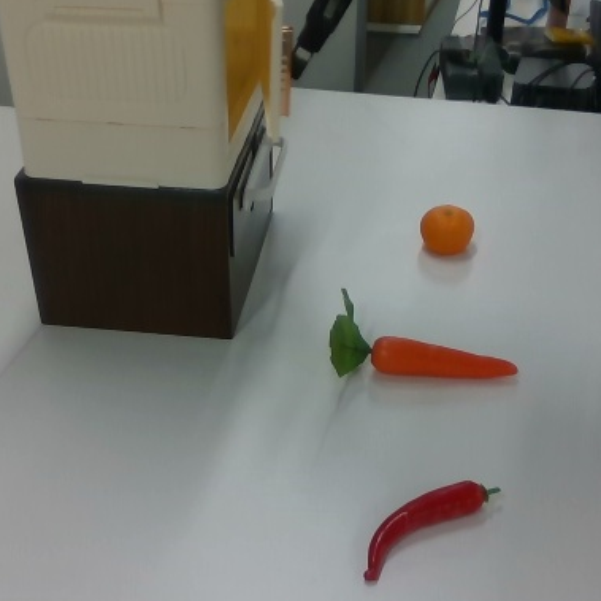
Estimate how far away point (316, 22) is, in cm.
101.2
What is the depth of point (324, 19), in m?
1.00
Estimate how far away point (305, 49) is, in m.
1.07
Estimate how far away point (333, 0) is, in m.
1.01
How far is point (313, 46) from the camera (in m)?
1.05
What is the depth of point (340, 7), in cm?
101.7
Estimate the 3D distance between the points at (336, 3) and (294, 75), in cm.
10.6
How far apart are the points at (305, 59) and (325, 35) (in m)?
0.05
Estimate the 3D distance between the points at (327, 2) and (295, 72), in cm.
9.0
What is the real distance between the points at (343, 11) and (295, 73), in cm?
8.6
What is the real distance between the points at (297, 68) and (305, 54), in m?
0.02
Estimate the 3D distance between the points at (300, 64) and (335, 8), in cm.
8.6
